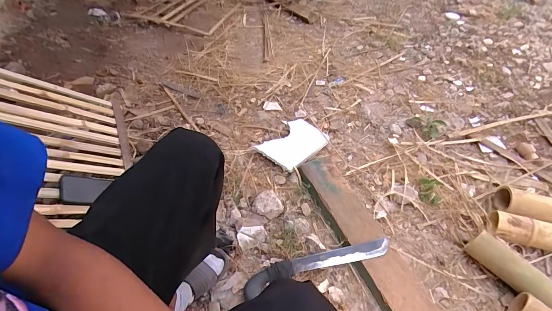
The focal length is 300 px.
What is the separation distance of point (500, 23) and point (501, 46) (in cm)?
36.8

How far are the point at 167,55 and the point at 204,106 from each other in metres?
0.49

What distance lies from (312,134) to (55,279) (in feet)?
3.04

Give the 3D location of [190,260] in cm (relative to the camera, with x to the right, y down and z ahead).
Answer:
(-17.9, 21.9, 62.7)

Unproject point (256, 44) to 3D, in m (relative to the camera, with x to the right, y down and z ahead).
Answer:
(-0.114, -0.658, 1.780)

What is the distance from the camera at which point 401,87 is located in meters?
1.47

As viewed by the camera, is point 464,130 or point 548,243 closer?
point 548,243

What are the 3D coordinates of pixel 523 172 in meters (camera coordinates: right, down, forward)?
(0.869, 0.060, 1.057)

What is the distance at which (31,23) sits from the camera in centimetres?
174.8

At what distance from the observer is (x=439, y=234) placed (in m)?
0.92

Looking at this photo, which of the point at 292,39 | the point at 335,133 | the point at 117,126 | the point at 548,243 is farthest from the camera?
the point at 292,39

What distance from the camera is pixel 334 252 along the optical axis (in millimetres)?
812

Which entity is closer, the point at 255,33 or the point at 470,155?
the point at 470,155

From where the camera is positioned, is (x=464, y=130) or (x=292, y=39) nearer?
(x=464, y=130)

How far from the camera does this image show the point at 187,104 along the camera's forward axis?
51.81 inches

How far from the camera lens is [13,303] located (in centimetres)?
25.4

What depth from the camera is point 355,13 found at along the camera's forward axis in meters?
2.12

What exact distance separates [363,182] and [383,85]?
65.2cm

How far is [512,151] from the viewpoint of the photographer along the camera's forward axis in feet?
3.77

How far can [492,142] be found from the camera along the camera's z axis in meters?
1.17

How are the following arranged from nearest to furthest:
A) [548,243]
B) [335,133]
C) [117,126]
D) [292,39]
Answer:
[548,243] < [117,126] < [335,133] < [292,39]

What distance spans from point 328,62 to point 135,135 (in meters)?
1.00

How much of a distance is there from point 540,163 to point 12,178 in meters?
1.46
